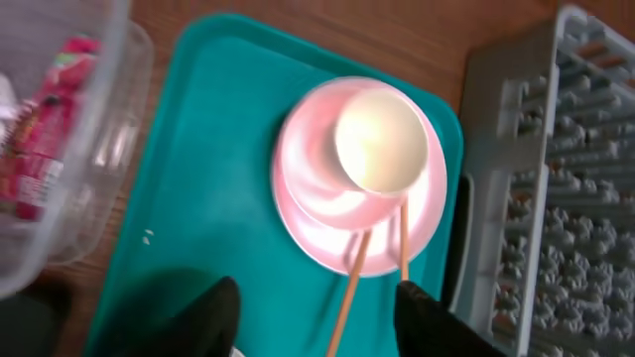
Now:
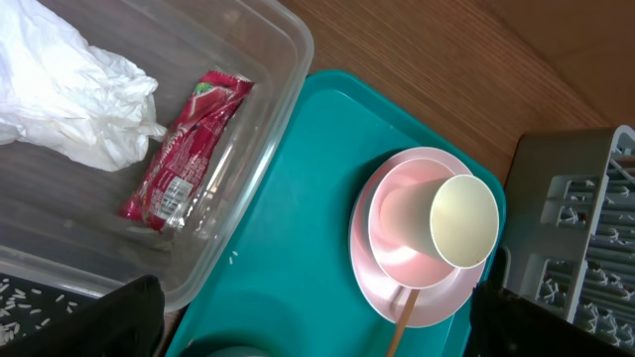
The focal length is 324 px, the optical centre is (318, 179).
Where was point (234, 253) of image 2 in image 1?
[148, 232]
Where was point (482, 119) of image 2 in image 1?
[418, 40]
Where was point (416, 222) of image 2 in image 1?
[330, 156]
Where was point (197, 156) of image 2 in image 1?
hidden
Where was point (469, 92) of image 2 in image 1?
[396, 13]
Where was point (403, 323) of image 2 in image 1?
[356, 272]
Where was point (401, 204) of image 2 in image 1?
[319, 142]
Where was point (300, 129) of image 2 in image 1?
[197, 86]
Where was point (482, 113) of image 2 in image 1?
[416, 33]
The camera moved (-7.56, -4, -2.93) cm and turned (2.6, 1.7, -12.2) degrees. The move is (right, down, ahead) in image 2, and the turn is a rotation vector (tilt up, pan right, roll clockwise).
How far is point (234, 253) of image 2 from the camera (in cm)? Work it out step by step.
Same point in image 1: (148, 232)
Lens distortion: small
Corrected for the turn = (148, 232) rotated by (-2.6, -1.7, 12.2) degrees = (125, 209)
Shift in x = 125 - 234 = -109 px
Pixels from centre = 125 - 318 = -193 px
Depth = (focal length · move right - pixels from centre · move ahead) / shift = (324 · (-7.56) - (-193) · (-2.93)) / (-109) = (-2449.44 - 565.49) / (-109) = -3014.93 / (-109) = 27.7 cm
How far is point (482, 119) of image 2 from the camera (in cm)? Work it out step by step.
Same point in image 1: (418, 40)
Lens distortion: small
Corrected for the turn = (418, 40) rotated by (-2.6, -1.7, 12.2) degrees = (431, 81)
Shift in x = 431 - 482 = -51 px
Pixels from centre = 431 - 318 = 113 px
Depth = (focal length · move right - pixels from centre · move ahead) / shift = (324 · (-7.56) - 113 · (-2.93)) / (-51) = (-2449.44 - (-331.09)) / (-51) = -2118.35 / (-51) = 41.5 cm
